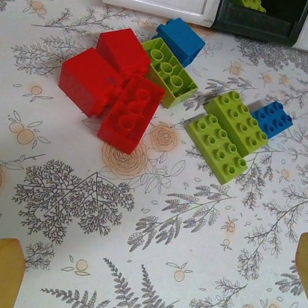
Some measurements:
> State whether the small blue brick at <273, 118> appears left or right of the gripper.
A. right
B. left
A. right
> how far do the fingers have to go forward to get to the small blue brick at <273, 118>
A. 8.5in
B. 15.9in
A. 8.5in
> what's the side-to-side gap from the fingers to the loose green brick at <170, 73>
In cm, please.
Right: 1.3cm
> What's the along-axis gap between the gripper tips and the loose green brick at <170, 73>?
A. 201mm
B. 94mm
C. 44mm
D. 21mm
A. 201mm
